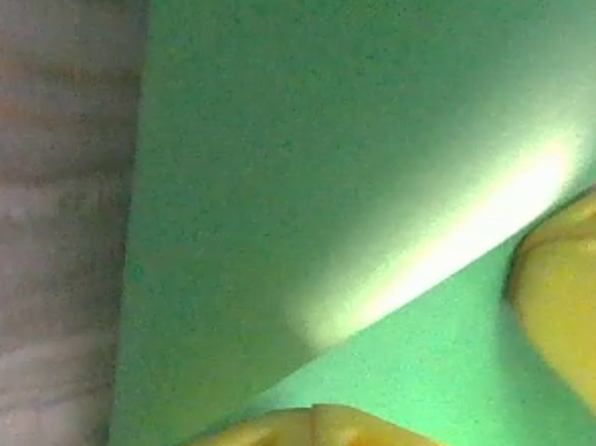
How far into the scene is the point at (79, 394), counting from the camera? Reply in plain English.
The depth is 7.9 cm.

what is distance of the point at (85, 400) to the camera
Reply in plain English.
About 8.0 cm.

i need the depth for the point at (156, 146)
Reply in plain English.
7.2 cm.

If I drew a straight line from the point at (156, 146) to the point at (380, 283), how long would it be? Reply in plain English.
2.8 cm or so.

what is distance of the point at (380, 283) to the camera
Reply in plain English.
I'd say 8.3 cm.

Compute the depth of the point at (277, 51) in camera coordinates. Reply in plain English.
Close to 7.1 cm.

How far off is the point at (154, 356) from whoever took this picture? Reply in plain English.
7.9 cm.

